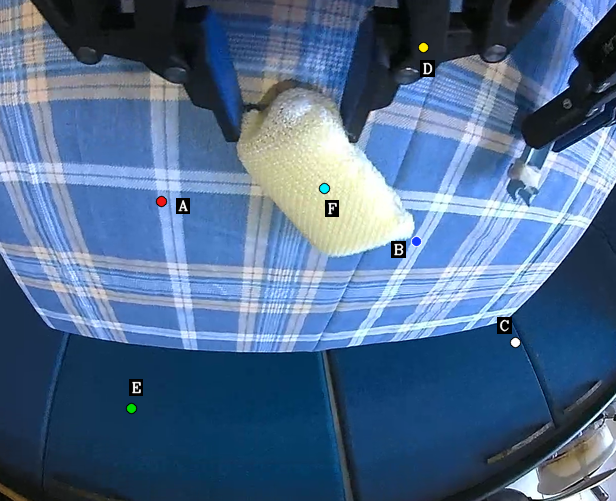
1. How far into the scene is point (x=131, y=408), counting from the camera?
36.6cm
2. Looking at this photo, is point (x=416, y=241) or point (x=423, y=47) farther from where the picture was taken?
point (x=416, y=241)
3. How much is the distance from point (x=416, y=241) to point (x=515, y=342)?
46.5cm
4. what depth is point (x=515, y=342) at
47.2cm
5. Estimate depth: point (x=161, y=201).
14.4cm
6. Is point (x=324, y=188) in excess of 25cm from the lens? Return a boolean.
false
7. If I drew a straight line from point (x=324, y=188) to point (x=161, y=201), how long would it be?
8.4cm
